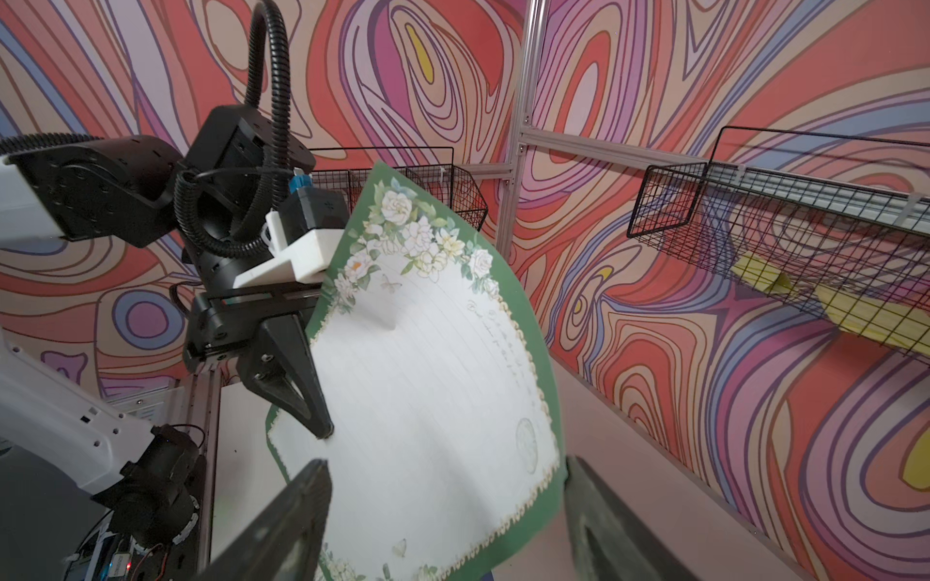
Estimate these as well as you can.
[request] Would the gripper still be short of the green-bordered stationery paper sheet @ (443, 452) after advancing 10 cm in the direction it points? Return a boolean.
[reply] False
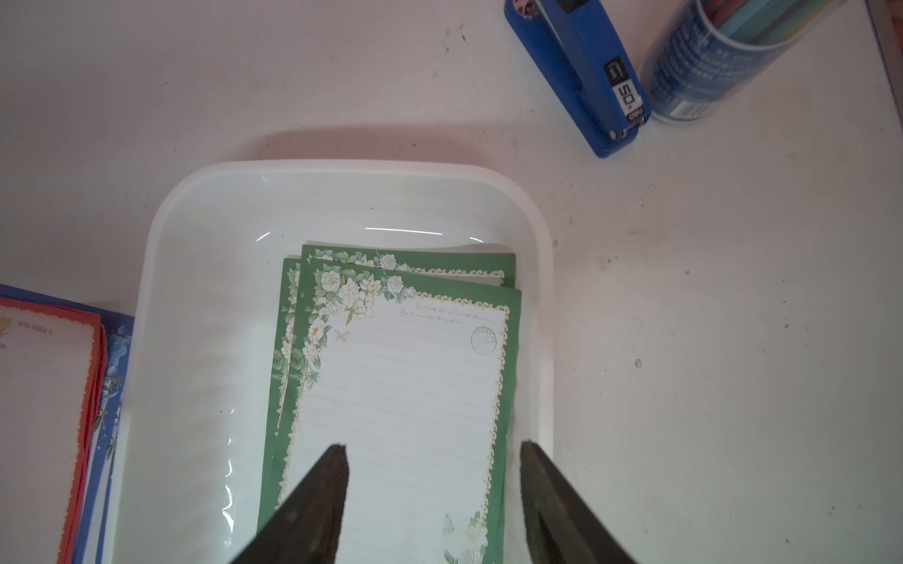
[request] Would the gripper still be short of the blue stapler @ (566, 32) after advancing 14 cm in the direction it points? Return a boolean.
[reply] True
